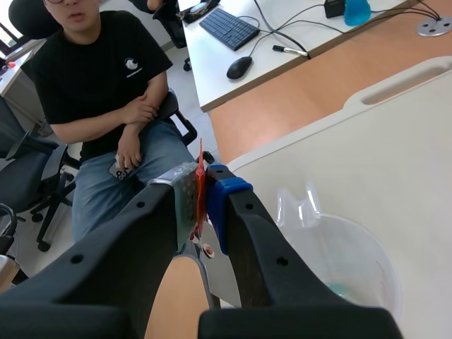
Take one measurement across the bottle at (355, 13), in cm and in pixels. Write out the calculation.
True span: about 6.9 cm
Edges: (344, 13), (370, 13)
Apparent span = 370 - 344 = 26 px
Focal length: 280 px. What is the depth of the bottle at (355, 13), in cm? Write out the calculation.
Distance from the camera = focal length * true span / apparent span = 280 * 6.9 / 26 = 74.3 cm
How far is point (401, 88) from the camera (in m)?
0.328
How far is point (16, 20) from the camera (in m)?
1.070
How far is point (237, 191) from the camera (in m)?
0.102
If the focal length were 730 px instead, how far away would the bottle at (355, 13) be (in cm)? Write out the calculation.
Distance from the camera = focal length * true span / apparent span = 730 * 6.9 / 26 = 193.7 cm
